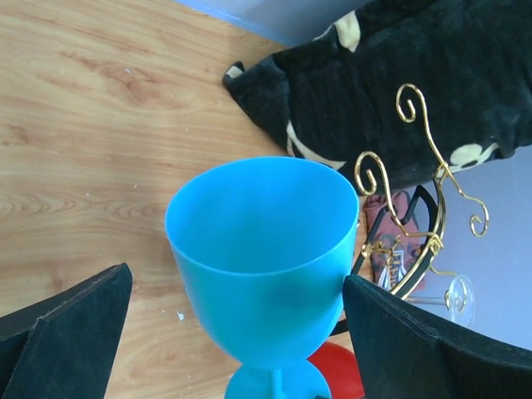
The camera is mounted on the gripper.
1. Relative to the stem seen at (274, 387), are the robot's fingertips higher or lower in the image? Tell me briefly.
In the image, the robot's fingertips appear higher than the stem seen at (274, 387).
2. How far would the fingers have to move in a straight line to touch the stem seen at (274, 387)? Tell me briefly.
13 centimeters away.
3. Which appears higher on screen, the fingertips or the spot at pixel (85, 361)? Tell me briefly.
The fingertips are higher in the picture.
